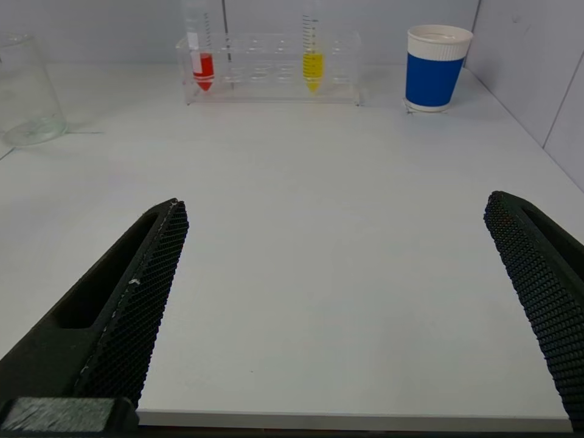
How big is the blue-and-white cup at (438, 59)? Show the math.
Actual size ≈ 10.9 cm
Endpoints: (437, 110), (440, 25)
Size in pixels = √((440 - 437)² + (110 - 25)²) = 85 px
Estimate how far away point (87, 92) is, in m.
0.573
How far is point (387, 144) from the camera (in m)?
0.450
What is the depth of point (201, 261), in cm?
30.3
